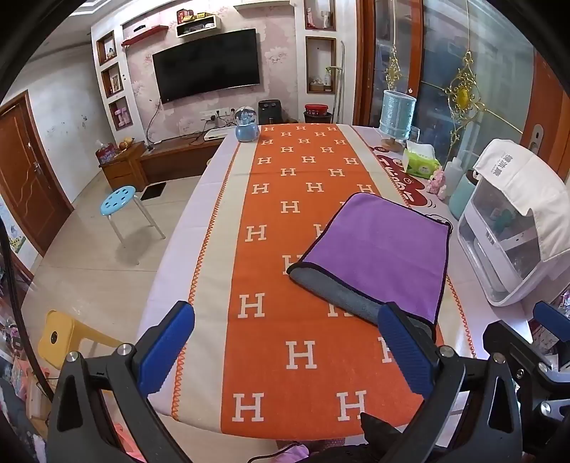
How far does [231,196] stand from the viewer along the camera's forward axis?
58.6 centimetres

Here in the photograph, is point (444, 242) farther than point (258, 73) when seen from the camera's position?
No

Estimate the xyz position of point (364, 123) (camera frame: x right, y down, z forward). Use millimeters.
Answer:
(665, -967, 1519)

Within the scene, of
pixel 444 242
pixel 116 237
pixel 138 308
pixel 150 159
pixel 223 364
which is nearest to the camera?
pixel 223 364

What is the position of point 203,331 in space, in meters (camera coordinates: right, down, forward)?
(-0.135, 0.151, 0.331)

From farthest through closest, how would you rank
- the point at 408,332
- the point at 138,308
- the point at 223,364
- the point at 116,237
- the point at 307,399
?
the point at 116,237, the point at 138,308, the point at 223,364, the point at 307,399, the point at 408,332

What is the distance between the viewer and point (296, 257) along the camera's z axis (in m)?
0.432

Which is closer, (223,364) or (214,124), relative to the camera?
(223,364)

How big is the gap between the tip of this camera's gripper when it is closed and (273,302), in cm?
24.8

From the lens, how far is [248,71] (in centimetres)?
164.6

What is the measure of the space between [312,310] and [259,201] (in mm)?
322

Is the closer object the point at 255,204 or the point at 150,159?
the point at 255,204

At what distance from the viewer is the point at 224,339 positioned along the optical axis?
12.68 inches

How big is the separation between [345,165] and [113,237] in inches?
81.20

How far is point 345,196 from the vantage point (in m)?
0.561

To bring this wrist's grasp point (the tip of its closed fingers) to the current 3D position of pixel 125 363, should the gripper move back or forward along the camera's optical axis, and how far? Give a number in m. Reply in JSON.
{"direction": "back", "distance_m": 0.075}

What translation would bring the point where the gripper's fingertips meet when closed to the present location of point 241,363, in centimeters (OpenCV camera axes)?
(-6.4, 15.3, 16.3)

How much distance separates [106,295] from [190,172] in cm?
148.6

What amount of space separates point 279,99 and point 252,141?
1.504 metres

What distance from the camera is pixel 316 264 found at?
0.413 m

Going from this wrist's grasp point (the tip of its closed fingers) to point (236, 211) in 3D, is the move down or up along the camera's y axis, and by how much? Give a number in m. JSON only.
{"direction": "up", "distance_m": 0.111}

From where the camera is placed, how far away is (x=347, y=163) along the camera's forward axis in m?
0.689

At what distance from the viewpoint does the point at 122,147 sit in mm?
1825

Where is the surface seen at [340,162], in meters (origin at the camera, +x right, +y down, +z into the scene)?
(0.191, -0.267, 0.695)

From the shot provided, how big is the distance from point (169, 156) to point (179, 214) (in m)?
0.741

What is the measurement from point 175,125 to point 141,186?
0.804 meters

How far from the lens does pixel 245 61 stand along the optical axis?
1567 mm
